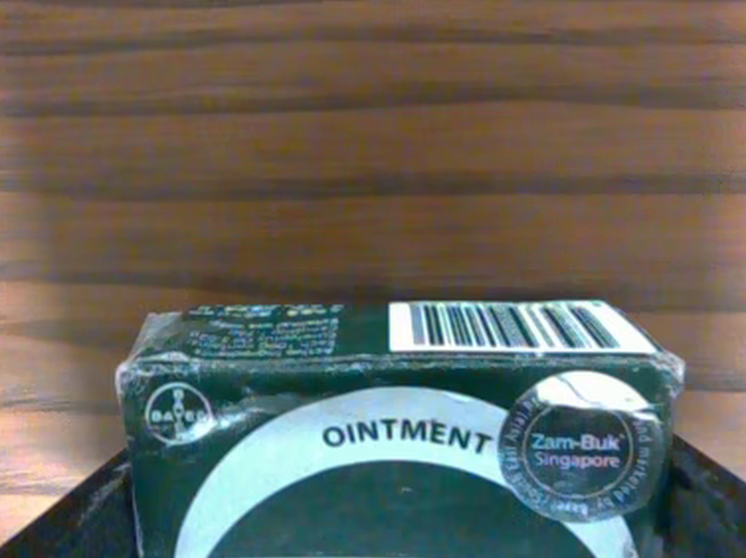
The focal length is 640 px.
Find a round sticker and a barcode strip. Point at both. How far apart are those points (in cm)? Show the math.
Round sticker: at (580, 454), depth ≈ 6.8 cm
Barcode strip: at (551, 327), depth ≈ 7.8 cm
Gap across the image ≈ 1.2 cm
Depth gap = 7.8 - 6.8 = 1.0 cm
Total distance = sqrt(gap across the image^2 + depth gap^2) = sqrt(1.2^2 + 1.0^2) = 1.6 cm
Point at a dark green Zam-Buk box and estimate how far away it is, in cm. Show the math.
Pixel: (400, 454)
Opposite edges: (131, 453), (667, 453)
Apparent size = 667 - 131 = 536 px
Real size ≈ 5.8 cm
Distance = focal length * real size / apparent size = 640 * 5.8 / 536 = 6.9 cm
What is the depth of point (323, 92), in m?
0.088
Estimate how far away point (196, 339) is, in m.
0.073
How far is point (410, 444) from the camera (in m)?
0.068
